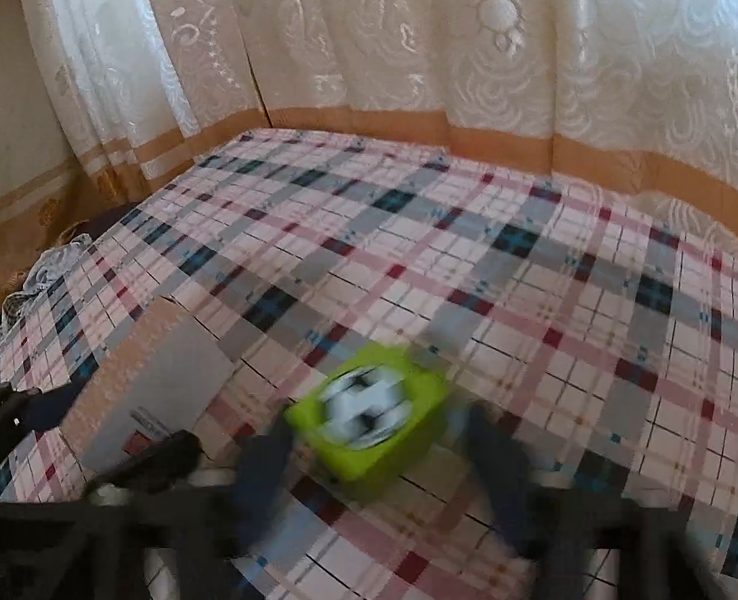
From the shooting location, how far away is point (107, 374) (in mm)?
115

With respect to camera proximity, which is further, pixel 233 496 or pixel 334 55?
pixel 334 55

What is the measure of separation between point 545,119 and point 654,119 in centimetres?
7.8

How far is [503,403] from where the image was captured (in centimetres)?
12.7

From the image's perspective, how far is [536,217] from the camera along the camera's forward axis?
197mm

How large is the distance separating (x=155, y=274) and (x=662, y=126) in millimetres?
359

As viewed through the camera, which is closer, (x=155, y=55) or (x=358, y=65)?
(x=358, y=65)

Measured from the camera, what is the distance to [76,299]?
23.0 centimetres

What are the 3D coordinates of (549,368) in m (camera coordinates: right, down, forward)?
(0.073, 0.027, 0.133)

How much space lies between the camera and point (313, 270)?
19.5 centimetres

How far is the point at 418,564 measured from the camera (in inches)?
3.62

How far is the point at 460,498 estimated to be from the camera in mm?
105

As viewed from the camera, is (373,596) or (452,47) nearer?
(373,596)

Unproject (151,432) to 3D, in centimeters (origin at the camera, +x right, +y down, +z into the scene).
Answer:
(-8.8, 5.2, 12.1)

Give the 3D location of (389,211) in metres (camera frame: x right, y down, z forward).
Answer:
(0.013, -0.055, 0.222)

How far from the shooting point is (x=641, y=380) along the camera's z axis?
118 mm

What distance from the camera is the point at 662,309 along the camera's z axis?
0.138 m

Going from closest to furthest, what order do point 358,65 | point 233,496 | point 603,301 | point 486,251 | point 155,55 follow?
1. point 233,496
2. point 603,301
3. point 486,251
4. point 358,65
5. point 155,55

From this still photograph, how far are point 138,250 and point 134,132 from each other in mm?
353

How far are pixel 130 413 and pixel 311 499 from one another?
7.6 cm

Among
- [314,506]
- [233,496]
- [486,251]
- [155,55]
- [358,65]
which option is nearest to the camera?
[233,496]

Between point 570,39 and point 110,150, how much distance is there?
0.922 m

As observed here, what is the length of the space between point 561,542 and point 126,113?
65.6 centimetres
